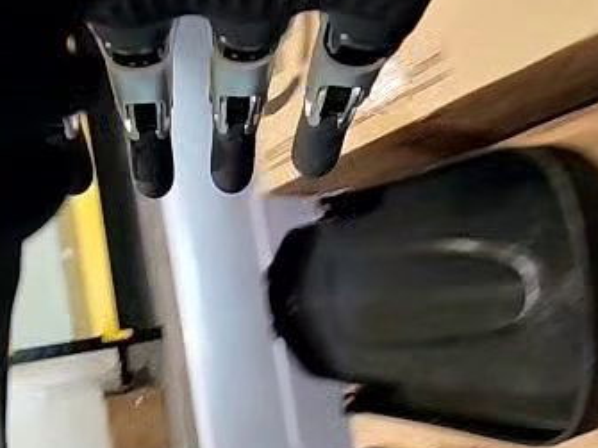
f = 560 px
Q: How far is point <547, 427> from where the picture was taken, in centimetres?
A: 28.3 cm
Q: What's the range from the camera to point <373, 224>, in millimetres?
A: 377 mm
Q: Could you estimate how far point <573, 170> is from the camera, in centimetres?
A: 28.2 cm
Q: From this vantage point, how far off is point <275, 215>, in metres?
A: 0.463 m
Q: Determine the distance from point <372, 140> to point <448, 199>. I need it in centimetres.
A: 5.7 cm
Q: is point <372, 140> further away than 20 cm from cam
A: yes
